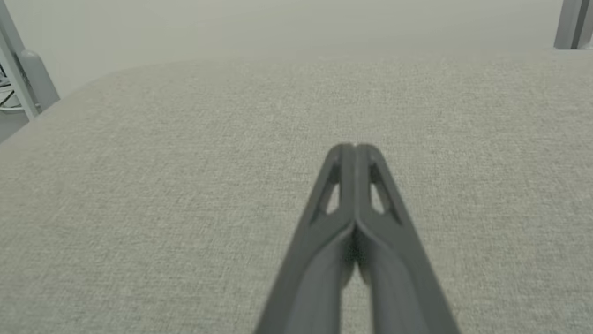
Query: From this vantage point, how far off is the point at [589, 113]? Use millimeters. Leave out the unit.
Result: 275
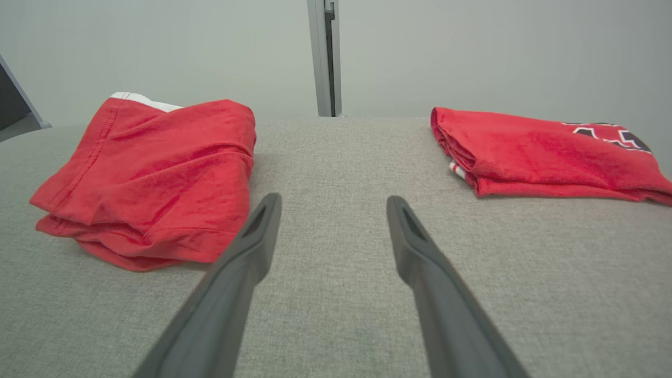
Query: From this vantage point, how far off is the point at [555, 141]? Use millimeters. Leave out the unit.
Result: 263
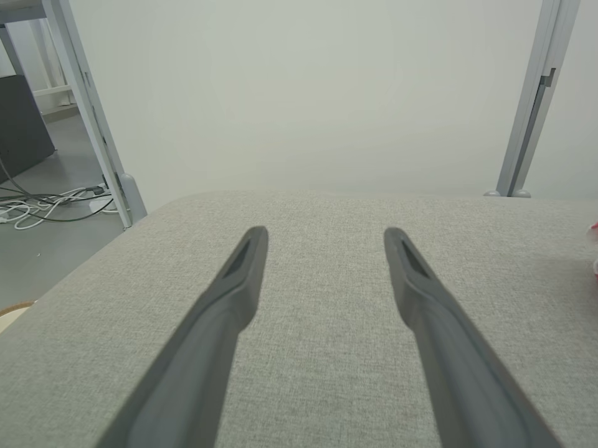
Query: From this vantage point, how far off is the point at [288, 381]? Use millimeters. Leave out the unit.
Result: 198
